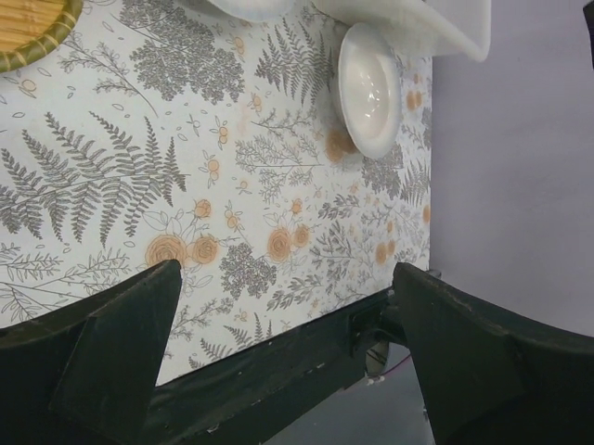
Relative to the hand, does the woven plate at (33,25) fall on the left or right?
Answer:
Left.
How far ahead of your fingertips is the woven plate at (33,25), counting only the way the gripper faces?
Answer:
15.7cm.
